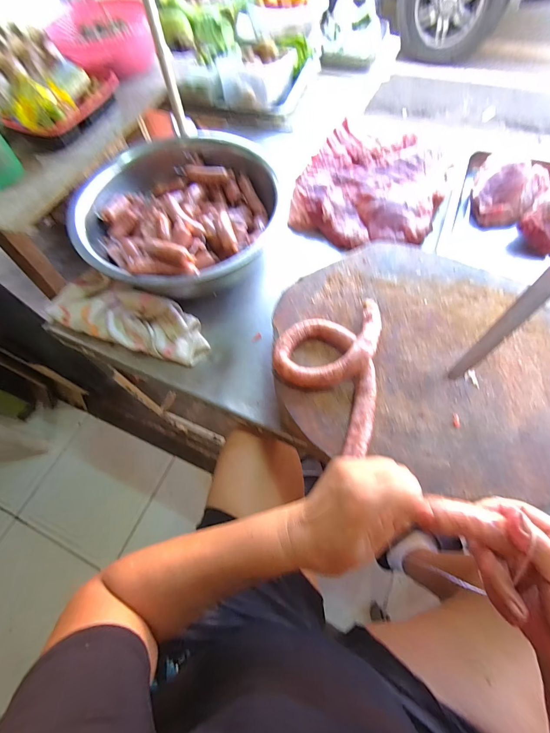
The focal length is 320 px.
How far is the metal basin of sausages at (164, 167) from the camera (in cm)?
58.8
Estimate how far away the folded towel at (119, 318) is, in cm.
58.4
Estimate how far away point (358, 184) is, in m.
0.672
